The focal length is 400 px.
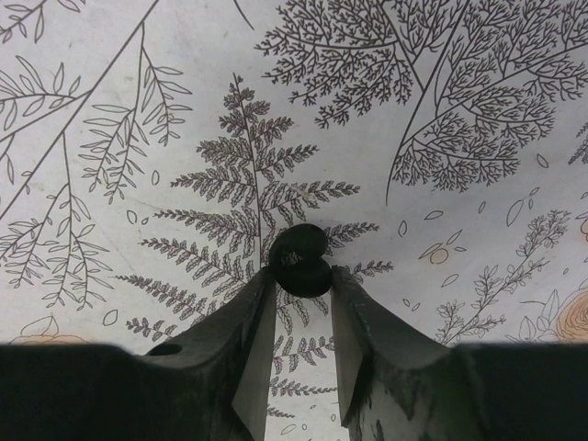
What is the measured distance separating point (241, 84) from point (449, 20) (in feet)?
0.207

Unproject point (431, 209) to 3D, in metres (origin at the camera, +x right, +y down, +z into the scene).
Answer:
(0.050, -0.004, 0.143)

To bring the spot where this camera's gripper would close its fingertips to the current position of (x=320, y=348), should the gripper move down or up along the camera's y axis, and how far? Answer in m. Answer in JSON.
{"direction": "down", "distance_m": 0.036}

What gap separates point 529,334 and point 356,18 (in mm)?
161

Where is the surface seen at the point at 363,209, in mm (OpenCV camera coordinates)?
(25, -4, 141)

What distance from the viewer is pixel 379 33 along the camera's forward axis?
0.113 meters

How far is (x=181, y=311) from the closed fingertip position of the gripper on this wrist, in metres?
0.050

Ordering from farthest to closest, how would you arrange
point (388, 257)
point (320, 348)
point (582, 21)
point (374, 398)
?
point (320, 348)
point (388, 257)
point (582, 21)
point (374, 398)

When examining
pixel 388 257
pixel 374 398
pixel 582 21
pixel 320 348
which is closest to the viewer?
pixel 374 398

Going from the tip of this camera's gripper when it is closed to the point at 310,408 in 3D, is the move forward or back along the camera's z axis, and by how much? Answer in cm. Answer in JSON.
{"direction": "forward", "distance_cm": 4.3}

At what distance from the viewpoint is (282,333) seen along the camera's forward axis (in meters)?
0.166

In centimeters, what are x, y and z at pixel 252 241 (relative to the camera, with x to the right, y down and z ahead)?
(-1.5, 0.7, 14.3)

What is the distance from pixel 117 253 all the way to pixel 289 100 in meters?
0.079

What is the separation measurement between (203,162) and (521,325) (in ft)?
0.518

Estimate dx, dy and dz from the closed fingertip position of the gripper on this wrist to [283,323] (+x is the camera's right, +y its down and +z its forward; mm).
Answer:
(-8, 23, 15)

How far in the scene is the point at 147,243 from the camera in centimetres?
13.9

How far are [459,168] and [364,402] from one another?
0.097 meters

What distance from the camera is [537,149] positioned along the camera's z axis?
136mm

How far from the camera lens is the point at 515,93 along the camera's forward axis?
0.125 metres

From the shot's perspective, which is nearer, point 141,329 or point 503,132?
point 503,132

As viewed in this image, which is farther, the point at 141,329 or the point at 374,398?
the point at 141,329

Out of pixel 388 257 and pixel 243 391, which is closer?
pixel 243 391

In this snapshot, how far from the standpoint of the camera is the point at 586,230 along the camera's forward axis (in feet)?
0.508

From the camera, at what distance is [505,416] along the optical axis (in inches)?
1.15

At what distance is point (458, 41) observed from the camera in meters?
0.116

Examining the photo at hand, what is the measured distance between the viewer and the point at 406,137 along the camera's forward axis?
5.09 inches

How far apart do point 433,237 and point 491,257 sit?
1.14 inches
